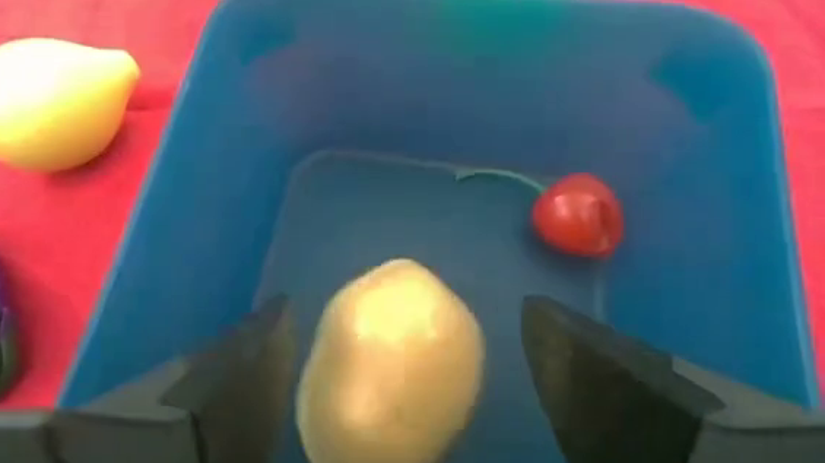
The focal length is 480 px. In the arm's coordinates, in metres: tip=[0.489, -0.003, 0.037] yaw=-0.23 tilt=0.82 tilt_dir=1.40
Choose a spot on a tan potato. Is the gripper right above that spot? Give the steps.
Tan potato: pixel (389, 373)
Where the gripper would land: (401, 328)
Error right in the image: about -0.004 m
Error up in the image: about -0.010 m
Image right, in the arm's axes = (cos(yaw), sin(yaw)) = (cos(-0.23), sin(-0.23)) = (0.974, -0.228)
Image up, in the arm's axes = (-sin(yaw), cos(yaw)) = (0.228, 0.974)
Move = error right * image right + error up * image up = -0.004 * (0.974, -0.228) + (-0.010) * (0.228, 0.974) = (-0.006, -0.009) m
Goal = tip + move = (0.489, -0.003) + (-0.006, -0.009) = (0.483, -0.012) m
Distance to move = sqrt((-0.006)^2 + (-0.009)^2) = 0.011 m
Lined up (within 0.02 m)? 0.011 < 0.02, so yes
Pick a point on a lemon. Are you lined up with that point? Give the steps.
Lemon: pixel (44, 104)
Where the gripper would land: (401, 328)
Error right in the image: about -0.114 m
Error up in the image: about 0.078 m
Image right, in the arm's axes = (cos(yaw), sin(yaw)) = (cos(-0.23), sin(-0.23)) = (0.974, -0.228)
Image up, in the arm's axes = (-sin(yaw), cos(yaw)) = (0.228, 0.974)
Move = error right * image right + error up * image up = -0.114 * (0.974, -0.228) + 0.078 * (0.228, 0.974) = (-0.093, 0.102) m
Goal = tip + move = (0.489, -0.003) + (-0.093, 0.102) = (0.396, 0.099) m
Distance to move = sqrt((-0.093)^2 + 0.102^2) = 0.138 m
Lined up (within 0.02 m)? 0.138 >= 0.02, so no
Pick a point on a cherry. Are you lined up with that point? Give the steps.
Cherry: pixel (577, 216)
Where the gripper would land: (401, 328)
Error right in the image: about 0.055 m
Error up in the image: about 0.038 m
Image right, in the arm's axes = (cos(yaw), sin(yaw)) = (cos(-0.23), sin(-0.23)) = (0.974, -0.228)
Image up, in the arm's axes = (-sin(yaw), cos(yaw)) = (0.228, 0.974)
Move = error right * image right + error up * image up = 0.055 * (0.974, -0.228) + 0.038 * (0.228, 0.974) = (0.062, 0.024) m
Goal = tip + move = (0.489, -0.003) + (0.062, 0.024) = (0.551, 0.021) m
Distance to move = sqrt(0.062^2 + 0.024^2) = 0.066 m
Lined up (within 0.02 m)? 0.066 >= 0.02, so no
